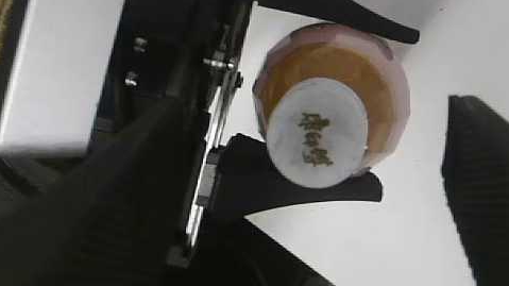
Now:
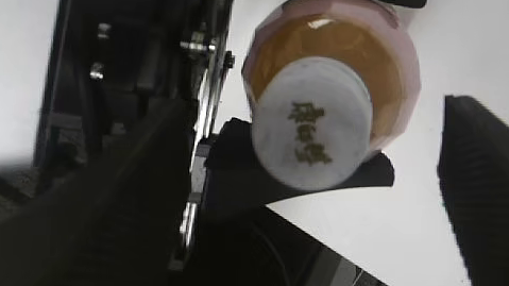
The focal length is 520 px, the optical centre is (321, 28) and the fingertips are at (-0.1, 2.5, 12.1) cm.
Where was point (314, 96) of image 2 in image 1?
[321, 108]
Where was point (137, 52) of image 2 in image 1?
[167, 65]
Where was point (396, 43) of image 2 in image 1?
[391, 72]
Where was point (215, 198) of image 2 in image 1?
[223, 201]
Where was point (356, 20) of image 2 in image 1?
[357, 50]
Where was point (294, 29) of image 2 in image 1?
[303, 54]
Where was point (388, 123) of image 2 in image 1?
[380, 141]
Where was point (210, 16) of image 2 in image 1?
[230, 38]
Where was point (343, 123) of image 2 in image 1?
[345, 132]
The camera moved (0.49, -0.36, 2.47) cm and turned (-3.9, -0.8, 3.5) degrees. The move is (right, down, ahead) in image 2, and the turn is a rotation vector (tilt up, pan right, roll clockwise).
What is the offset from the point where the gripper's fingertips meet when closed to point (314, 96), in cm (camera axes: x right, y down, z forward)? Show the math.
Same point in image 1: (321, 108)
Lens distortion: small
With the camera's turn undone = (321, 108) rotated by (3.9, 0.8, -3.5) degrees = (332, 72)
Parallax in y = 72 - 96 = -24 px
Pixels from centre = 72 - 28 = 44 px
Depth = (focal length × move down - pixels from centre × move ahead) / parallax = (520 × (-0.36) - 44 × 2.47) / (-24) = (-187.2 - 108.68) / (-24) = -295.88 / (-24) = 12.3 cm
Right of the camera = (x - centre x) × depth / focal length = (314 - 321) × 12.3 / 520 = -0.2 cm
Down from the camera = (y - centre y) × depth / focal length = (96 - 28) × 12.3 / 520 = 1.6 cm
From the fingertips = (right, down, depth) - fingertips = (-0.2, 1.6, 12.3) - (-0.1, 2.5, 12.1) = (-0.1, -0.9, 0.2) cm
Between the fingers? maybe
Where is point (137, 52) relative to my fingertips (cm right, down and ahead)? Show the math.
Same point in image 1: (167, 65)
Lens distortion: small
With the camera's turn undone = (167, 65) rotated by (3.9, 0.8, -3.5) degrees = (177, 39)
Parallax in x = 177 - 137 = 40 px
Pixels from centre = 177 - 321 = -144 px
Depth = (focal length × move right - pixels from centre × move ahead) / parallax = (520 × 0.49 - (-144) × 2.47) / 40 = (254.8 - (-355.68)) / 40 = 610.48 / 40 = 15.3 cm
Right of the camera = (x - centre x) × depth / focal length = (137 - 321) × 15.3 / 520 = -5.4 cm
Down from the camera = (y - centre y) × depth / focal length = (52 - 28) × 15.3 / 520 = 0.7 cm
From the fingertips = (right, down, depth) - fingertips = (-5.4, 0.7, 15.3) - (-0.1, 2.5, 12.1) = (-5.3, -1.8, 3.2) cm
Between the fingers? no
